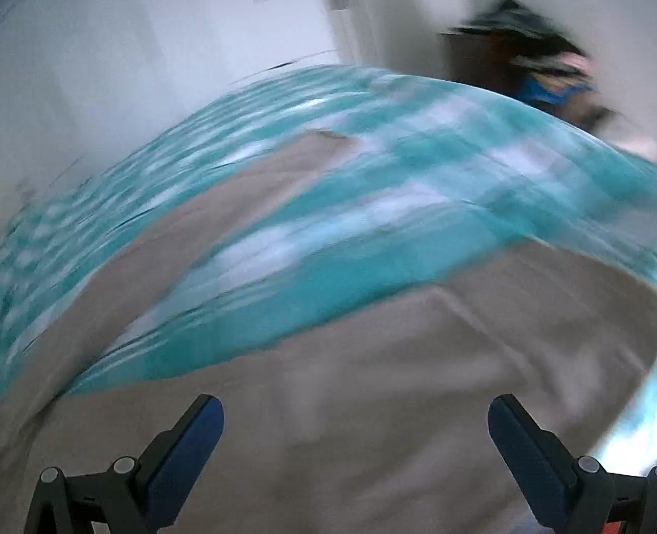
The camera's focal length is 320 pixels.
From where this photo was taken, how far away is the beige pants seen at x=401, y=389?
about 16.1cm
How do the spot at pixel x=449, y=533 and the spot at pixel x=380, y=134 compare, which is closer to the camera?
the spot at pixel x=449, y=533
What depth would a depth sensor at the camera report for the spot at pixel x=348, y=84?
about 76.8cm
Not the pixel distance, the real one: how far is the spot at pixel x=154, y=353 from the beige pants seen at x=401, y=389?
about 23.4cm
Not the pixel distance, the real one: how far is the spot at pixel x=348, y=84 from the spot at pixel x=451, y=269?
about 74.9cm
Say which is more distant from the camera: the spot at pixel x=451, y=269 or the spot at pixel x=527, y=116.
the spot at pixel x=527, y=116
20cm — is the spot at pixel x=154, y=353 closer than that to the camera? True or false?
false
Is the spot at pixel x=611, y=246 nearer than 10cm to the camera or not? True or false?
false
